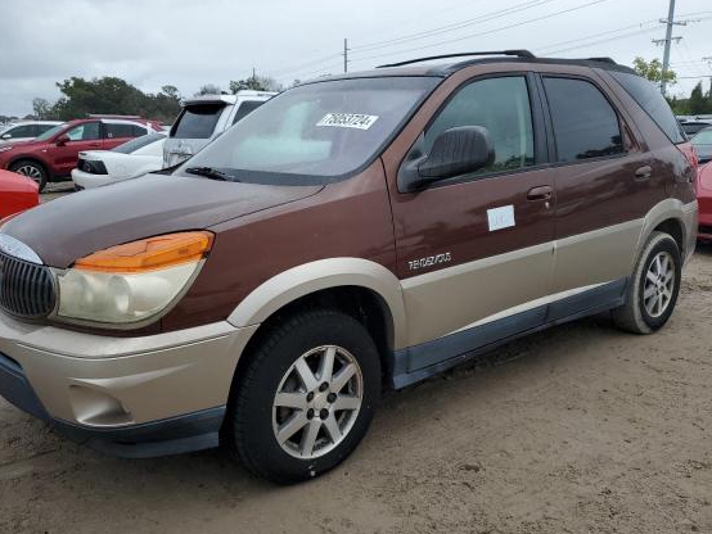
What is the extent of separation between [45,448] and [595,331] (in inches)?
143

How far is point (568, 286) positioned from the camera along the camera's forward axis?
3.73 metres

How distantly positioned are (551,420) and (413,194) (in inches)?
55.9

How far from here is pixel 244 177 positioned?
3.00 m

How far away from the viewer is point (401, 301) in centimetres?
284

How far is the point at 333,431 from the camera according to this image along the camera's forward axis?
2744mm

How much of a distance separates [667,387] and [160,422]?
9.48 ft

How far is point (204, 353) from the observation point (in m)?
2.29

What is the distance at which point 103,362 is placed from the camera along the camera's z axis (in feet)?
7.06

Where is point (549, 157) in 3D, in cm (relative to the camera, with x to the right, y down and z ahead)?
(107, -61, 354)

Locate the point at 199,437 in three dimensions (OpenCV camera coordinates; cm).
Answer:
(-59, 65, 238)

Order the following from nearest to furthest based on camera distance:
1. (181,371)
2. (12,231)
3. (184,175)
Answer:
(181,371)
(12,231)
(184,175)

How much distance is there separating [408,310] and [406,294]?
0.08 metres

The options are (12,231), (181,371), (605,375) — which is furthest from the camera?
(605,375)

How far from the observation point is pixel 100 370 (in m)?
2.15

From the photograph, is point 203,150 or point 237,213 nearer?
point 237,213

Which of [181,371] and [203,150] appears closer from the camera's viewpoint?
[181,371]

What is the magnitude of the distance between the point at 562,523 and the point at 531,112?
7.07 ft

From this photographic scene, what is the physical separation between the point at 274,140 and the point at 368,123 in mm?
588

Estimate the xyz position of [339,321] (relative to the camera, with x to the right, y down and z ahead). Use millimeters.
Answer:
(-68, 230, 2663)

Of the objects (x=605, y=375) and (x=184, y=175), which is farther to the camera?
(x=605, y=375)

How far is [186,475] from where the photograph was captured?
2812mm

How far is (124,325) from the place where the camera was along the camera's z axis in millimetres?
2193
